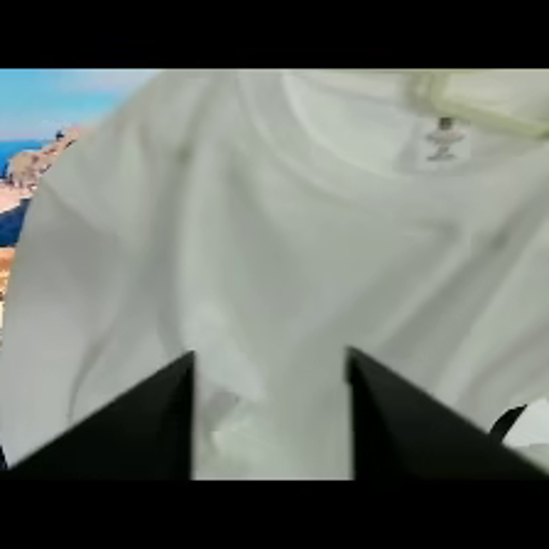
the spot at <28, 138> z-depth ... 0.616 m
